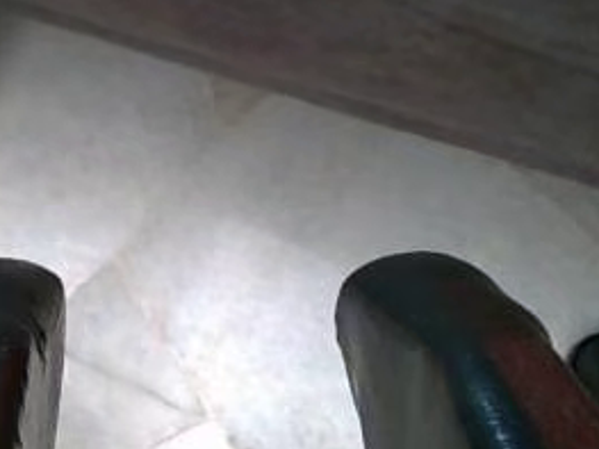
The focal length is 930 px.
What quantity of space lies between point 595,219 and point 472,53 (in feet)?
1.17

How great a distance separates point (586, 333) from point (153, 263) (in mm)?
302

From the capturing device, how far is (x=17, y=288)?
3.29 inches

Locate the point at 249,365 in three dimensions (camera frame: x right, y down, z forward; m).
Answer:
(-0.037, 0.101, 0.663)

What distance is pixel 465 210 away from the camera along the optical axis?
66.5 cm

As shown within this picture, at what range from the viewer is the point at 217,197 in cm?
68.9

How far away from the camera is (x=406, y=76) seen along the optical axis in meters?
0.36

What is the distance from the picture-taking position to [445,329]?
0.08m

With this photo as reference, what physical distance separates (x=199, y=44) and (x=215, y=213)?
279 mm

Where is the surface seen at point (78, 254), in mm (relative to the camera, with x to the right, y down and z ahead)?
(-171, 22, 696)

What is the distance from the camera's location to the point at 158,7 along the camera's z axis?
392mm

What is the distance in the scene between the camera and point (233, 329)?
66.9 cm

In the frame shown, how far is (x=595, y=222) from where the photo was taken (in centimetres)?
65.4

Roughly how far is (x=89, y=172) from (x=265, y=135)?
0.460 ft

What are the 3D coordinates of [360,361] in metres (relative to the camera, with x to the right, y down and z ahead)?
(0.006, 0.014, 0.100)

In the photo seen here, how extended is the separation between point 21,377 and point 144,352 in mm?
619

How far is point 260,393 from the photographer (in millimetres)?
659
